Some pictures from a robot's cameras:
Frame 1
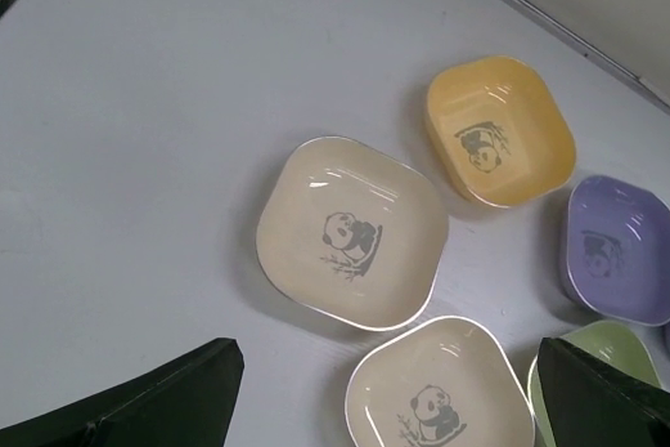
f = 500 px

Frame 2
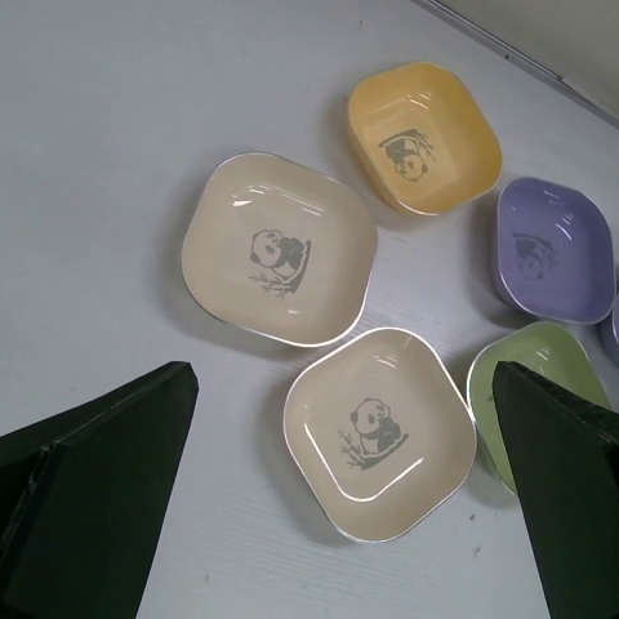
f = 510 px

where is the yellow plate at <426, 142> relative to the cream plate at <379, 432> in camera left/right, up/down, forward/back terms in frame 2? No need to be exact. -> 5 cm right, 27 cm up and 8 cm forward
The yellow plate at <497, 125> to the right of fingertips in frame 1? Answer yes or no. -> yes
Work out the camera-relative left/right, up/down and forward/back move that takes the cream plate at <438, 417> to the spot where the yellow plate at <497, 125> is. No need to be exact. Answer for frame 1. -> 6 cm right, 27 cm up and 9 cm forward
